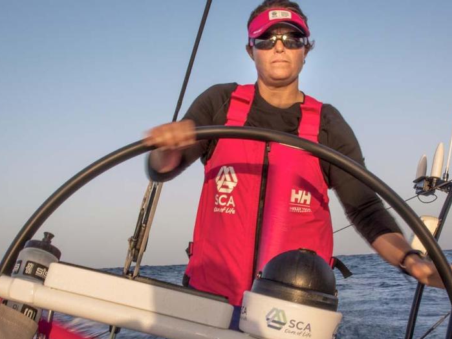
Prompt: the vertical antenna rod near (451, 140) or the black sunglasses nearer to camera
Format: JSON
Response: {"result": "black sunglasses"}

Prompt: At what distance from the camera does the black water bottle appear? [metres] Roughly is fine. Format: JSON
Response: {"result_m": 1.7}

